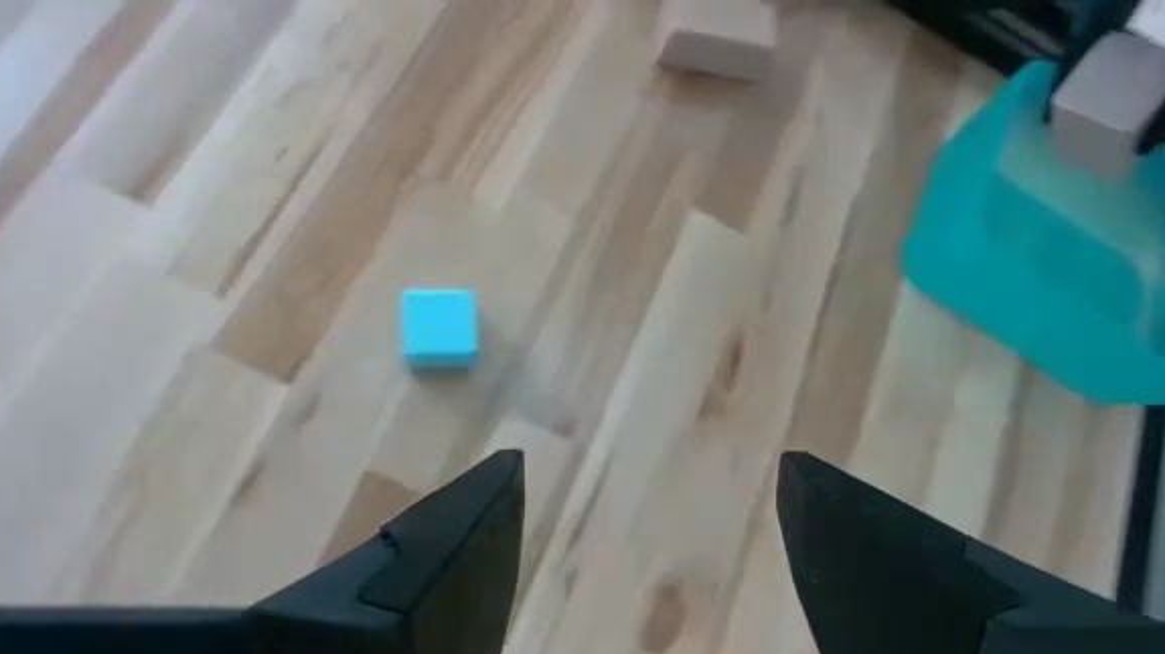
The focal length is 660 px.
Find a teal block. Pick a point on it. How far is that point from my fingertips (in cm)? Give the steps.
Where the fingertips would meet: pixel (663, 485), depth ~ 11.0 cm
Teal block: pixel (438, 327), depth ~ 28.0 cm
Ahead = object depth - fingertip depth = 28.0 - 11.0 = 17.0 cm
Right of the fingertips ~ -8.0 cm
Down from the fingertips ~ -3.8 cm
Straight-line distance = sqrt(ahead**2 + right**2 + down**2) = sqrt(17.0**2 + (-8.0)**2 + (-3.8)**2) = 19.2 cm
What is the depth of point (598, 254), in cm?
33.8
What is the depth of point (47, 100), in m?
0.286
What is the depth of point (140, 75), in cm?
29.8
